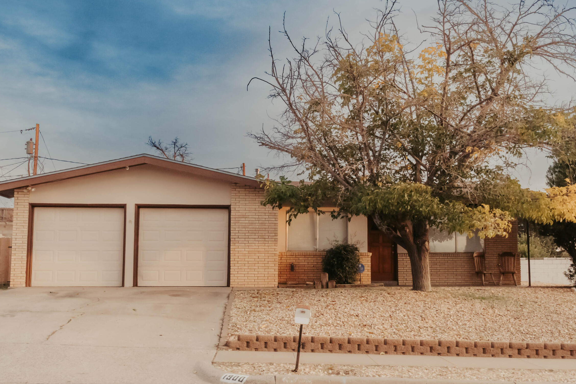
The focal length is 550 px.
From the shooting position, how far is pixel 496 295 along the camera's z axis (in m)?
13.1

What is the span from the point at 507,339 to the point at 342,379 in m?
4.17

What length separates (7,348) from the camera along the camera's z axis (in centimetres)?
829

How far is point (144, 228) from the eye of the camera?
1457cm

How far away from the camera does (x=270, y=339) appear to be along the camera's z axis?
346 inches

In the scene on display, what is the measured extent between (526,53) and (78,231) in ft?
38.3

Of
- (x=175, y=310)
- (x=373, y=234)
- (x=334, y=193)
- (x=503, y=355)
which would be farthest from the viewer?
(x=373, y=234)

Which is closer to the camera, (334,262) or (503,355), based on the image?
(503,355)

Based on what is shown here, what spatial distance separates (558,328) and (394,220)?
13.7 ft

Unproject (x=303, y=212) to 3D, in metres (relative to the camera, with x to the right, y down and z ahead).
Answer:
(0.37, 0.48, 13.05)

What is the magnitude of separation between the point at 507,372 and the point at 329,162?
6.36m

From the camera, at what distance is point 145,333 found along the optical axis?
940 cm

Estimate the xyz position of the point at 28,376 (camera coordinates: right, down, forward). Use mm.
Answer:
(-3284, 2337, 7105)

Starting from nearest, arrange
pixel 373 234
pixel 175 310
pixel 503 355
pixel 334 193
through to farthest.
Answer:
pixel 503 355 → pixel 175 310 → pixel 334 193 → pixel 373 234

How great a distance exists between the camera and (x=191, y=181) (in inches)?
580

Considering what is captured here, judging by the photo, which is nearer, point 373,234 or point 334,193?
point 334,193

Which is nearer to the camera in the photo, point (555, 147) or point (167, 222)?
point (555, 147)

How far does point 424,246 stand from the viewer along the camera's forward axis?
13521 millimetres

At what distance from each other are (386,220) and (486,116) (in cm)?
328

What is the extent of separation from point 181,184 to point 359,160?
4.90 metres

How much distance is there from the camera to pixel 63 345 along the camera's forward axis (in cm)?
852

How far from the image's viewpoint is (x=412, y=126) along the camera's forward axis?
12387 millimetres

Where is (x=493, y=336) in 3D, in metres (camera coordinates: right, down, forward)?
(3.75, 2.63, 9.83)
